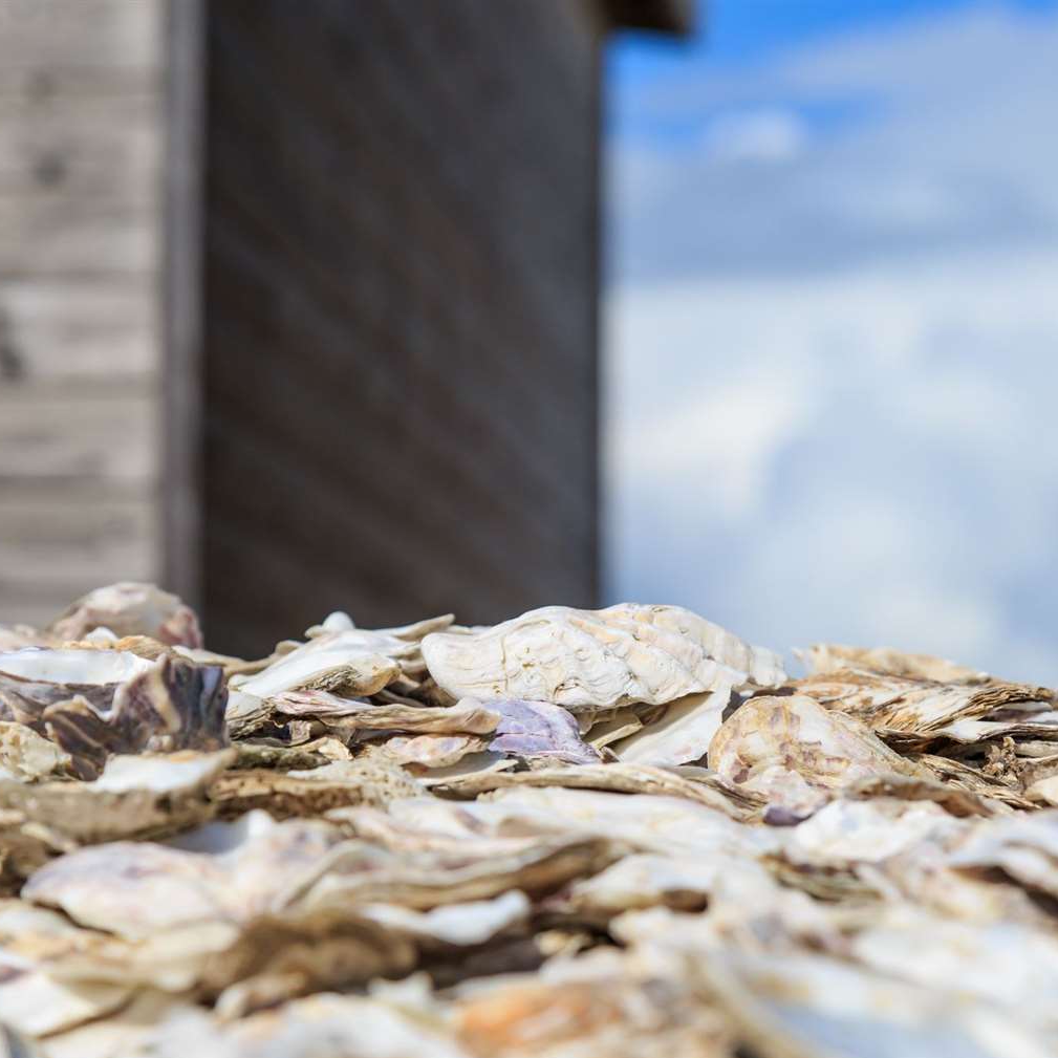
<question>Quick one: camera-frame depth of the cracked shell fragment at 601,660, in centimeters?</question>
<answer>71.4 cm.</answer>
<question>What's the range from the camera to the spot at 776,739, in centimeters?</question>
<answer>68.8 cm.</answer>
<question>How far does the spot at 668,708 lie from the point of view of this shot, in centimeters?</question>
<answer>72.5 cm.</answer>
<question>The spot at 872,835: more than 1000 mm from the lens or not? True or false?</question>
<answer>False.</answer>
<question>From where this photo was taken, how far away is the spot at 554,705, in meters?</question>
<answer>0.713 m.</answer>
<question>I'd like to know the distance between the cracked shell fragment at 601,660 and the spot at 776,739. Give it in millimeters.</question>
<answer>57 mm.</answer>
